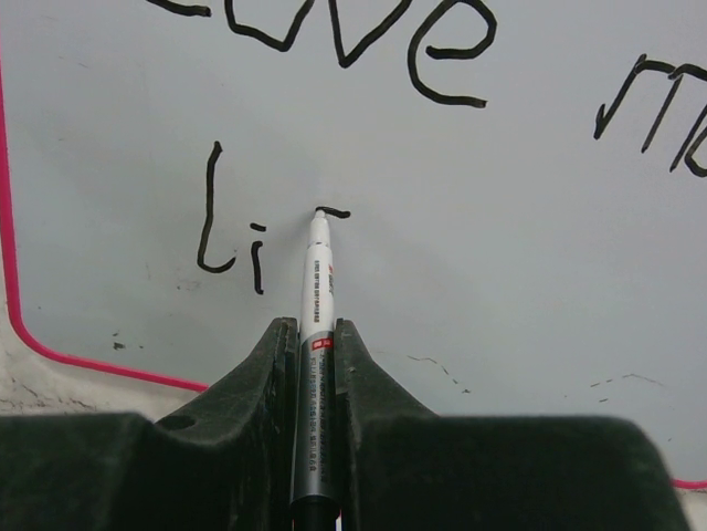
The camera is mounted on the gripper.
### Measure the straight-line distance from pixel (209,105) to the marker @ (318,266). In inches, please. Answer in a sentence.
I get 3.0 in.

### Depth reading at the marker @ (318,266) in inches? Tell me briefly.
Around 6.3 in.

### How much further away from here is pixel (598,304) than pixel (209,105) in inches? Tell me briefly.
By about 1.9 in.

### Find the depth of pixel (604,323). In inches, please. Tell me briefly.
9.2 in.

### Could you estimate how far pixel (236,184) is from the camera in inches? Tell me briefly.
Depth: 7.7 in.

